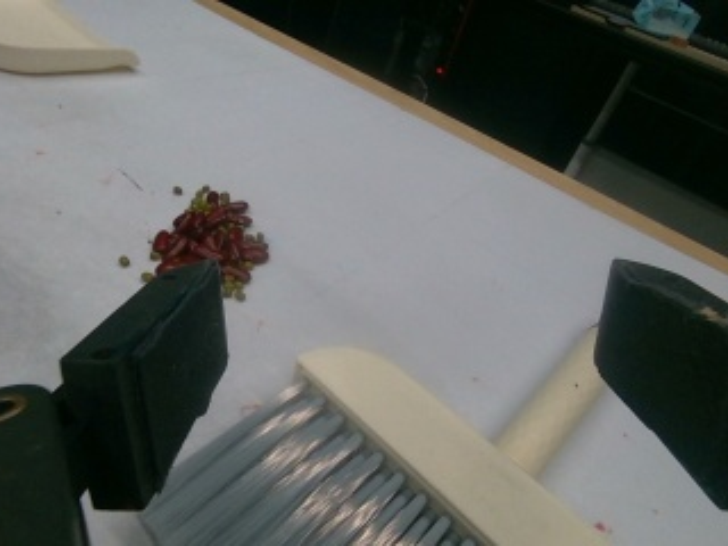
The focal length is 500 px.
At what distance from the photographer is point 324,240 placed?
286mm

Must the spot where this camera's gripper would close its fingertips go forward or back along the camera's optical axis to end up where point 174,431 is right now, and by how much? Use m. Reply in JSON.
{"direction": "back", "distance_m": 0.037}

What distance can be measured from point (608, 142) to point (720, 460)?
1713 millimetres

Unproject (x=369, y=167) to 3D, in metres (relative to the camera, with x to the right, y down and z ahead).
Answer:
(0.004, -0.079, 0.372)

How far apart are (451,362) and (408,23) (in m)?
1.78

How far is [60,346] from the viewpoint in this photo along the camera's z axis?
0.618 ft

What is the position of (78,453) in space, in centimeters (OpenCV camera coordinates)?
(-3.6, 2.3, 6.3)

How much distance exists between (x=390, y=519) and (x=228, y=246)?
5.88 inches

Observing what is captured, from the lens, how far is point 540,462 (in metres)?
0.20

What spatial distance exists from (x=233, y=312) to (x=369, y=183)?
16.5cm

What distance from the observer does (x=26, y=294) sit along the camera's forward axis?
20.3cm

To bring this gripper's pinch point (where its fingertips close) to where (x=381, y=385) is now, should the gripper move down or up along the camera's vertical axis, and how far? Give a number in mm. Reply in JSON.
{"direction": "down", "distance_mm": 37}

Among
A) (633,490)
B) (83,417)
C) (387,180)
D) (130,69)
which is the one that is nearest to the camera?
(83,417)

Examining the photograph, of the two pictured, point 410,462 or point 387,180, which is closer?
point 410,462

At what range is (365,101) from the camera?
479 millimetres

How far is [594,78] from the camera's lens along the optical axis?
1.52 meters

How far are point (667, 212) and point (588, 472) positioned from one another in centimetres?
160.8

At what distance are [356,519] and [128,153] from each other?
0.25 meters

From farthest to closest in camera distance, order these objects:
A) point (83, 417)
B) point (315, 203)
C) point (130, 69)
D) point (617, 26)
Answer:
point (617, 26), point (130, 69), point (315, 203), point (83, 417)

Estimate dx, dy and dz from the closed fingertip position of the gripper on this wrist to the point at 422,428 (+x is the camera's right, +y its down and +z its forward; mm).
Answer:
(11, 51, 70)

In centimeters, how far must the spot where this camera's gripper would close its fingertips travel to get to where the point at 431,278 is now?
17.3

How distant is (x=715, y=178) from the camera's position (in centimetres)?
142.6

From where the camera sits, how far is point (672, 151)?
1462 mm

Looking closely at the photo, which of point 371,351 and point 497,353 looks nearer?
point 371,351

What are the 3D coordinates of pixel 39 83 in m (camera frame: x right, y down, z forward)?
(-0.224, -0.132, 0.343)

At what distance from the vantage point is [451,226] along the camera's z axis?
335mm

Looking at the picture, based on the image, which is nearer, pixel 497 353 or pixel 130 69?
pixel 497 353
